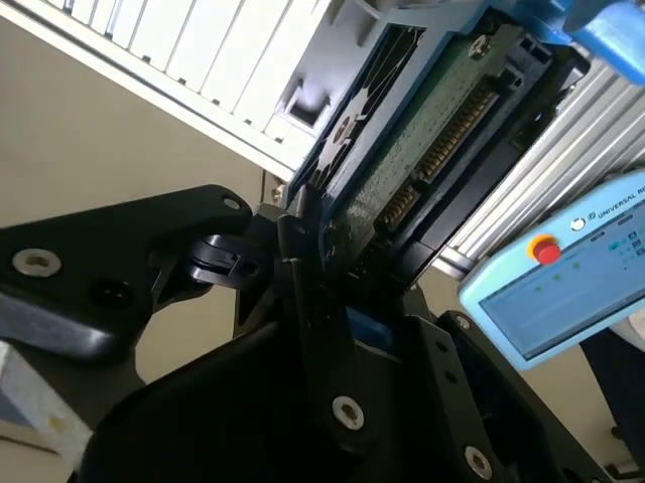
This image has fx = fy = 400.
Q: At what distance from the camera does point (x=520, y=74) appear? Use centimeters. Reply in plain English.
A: I'd say 8.5 cm.
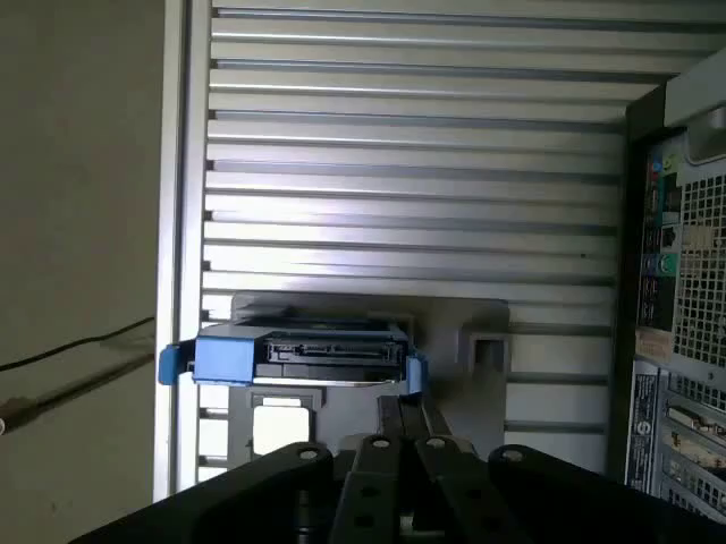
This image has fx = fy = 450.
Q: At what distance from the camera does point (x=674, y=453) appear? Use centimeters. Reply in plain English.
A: I'd say 30.5 cm.
